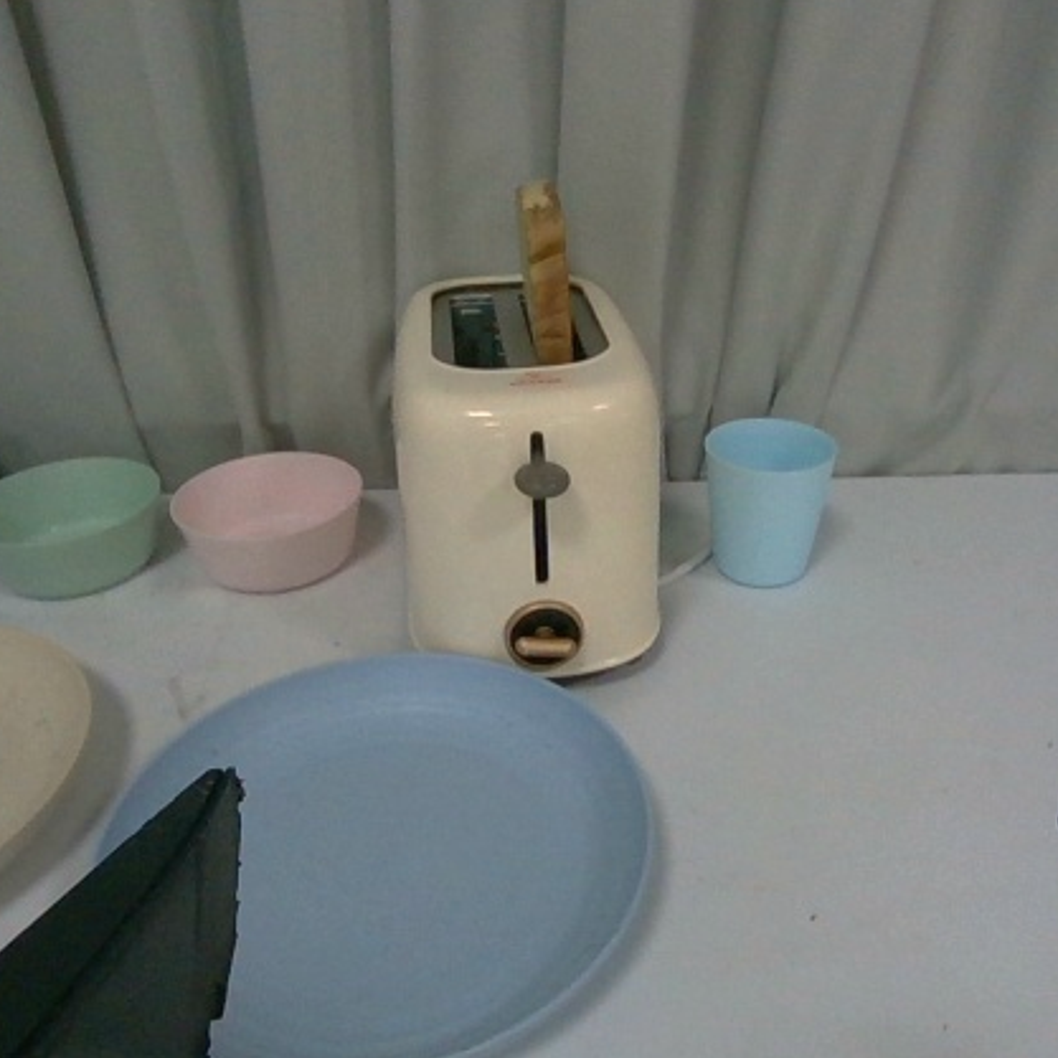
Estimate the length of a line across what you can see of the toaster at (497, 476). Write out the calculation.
Real span ≈ 12.6 cm
Endpoints: (399, 476), (658, 476)
Apparent span = 658 - 399 = 259 px
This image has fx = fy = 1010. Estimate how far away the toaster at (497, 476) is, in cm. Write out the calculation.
Distance = focal length × real span / apparent span = 1010 × 12.6 / 259 = 49.1 cm
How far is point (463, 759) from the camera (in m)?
0.478
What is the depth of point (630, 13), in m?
0.538
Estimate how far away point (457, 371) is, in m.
0.485
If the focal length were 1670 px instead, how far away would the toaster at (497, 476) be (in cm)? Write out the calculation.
Distance = focal length × real span / apparent span = 1670 × 12.6 / 259 = 81.2 cm
